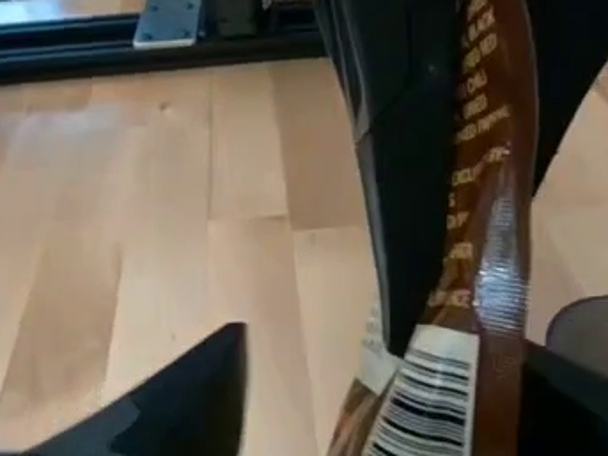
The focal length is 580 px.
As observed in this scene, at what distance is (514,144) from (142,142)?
1.167 feet

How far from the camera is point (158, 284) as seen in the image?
0.991 ft

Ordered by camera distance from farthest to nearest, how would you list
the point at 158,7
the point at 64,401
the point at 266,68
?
the point at 158,7 → the point at 266,68 → the point at 64,401

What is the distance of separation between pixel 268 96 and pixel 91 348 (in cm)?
23.9

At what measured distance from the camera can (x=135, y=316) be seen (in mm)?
286

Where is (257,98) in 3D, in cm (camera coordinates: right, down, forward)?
(-3.5, -9.7, 43.5)

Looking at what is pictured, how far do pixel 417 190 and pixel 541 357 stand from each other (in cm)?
3.3

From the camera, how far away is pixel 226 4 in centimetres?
45.6

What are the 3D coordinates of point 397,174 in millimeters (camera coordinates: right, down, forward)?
(13, -8, 83)

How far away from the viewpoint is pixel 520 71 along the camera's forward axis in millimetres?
74

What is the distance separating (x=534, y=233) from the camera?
12.72 inches

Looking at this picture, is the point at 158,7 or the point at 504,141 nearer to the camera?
the point at 504,141

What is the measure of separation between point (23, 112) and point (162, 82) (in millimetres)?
106

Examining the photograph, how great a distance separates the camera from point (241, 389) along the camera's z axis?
95 mm

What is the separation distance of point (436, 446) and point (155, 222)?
0.933 feet

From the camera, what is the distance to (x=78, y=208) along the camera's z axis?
1.146 feet

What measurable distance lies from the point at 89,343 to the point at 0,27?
14.22 inches

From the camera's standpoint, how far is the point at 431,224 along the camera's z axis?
0.084 m

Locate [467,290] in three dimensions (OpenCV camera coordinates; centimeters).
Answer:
(2.2, 0.8, 7.6)

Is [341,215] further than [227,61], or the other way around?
[227,61]

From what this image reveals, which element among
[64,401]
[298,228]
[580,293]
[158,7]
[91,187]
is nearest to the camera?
[64,401]

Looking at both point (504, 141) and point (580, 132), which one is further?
point (580, 132)

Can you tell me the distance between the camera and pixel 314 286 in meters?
0.298
